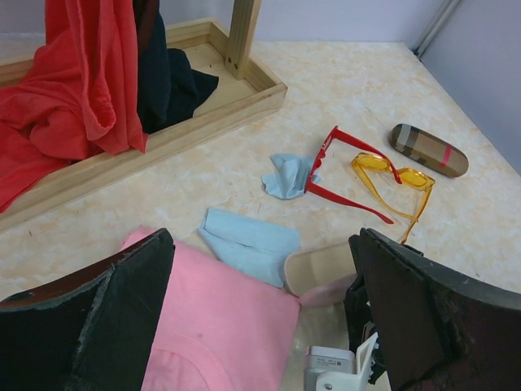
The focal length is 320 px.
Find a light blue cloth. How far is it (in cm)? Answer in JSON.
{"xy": [256, 248], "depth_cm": 44.1}
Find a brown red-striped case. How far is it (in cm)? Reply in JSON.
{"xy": [433, 152], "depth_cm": 59.8}
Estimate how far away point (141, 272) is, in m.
0.112
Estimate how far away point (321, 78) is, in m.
0.698
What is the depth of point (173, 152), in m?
0.485
